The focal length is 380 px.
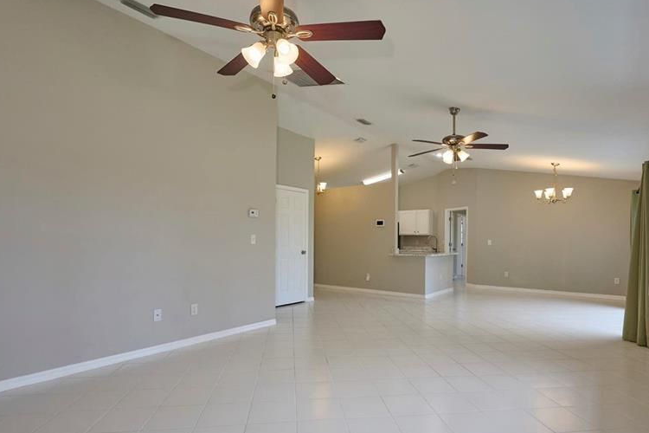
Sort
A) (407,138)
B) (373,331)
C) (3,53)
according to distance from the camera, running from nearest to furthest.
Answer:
(3,53), (373,331), (407,138)

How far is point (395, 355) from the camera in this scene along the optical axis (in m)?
3.78

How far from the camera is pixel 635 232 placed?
15.2ft

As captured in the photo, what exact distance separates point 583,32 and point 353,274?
658 centimetres

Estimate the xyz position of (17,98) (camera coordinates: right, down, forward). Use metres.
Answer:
(-2.35, -0.90, 3.04)

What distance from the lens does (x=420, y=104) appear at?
15.9 feet

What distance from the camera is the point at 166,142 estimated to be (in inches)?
158

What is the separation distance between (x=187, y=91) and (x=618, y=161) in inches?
265

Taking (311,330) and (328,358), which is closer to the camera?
(328,358)

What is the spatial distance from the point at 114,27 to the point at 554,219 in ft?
28.3

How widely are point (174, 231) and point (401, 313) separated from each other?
12.2 ft

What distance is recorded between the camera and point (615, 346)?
4.09 meters

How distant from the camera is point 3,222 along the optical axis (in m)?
2.94

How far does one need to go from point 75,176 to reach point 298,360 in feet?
8.41

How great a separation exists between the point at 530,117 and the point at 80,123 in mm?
4838

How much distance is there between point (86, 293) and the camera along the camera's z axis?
337cm

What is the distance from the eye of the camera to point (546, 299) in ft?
24.6

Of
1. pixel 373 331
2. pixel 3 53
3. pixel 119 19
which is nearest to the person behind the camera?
pixel 3 53

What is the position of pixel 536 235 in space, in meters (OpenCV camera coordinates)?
(4.84, 0.43, 8.50)

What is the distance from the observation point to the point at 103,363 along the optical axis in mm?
3458

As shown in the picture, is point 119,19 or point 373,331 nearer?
point 119,19

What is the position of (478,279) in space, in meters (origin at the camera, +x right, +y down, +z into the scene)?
(3.73, 1.52, 9.00)

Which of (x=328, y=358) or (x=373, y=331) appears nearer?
(x=328, y=358)
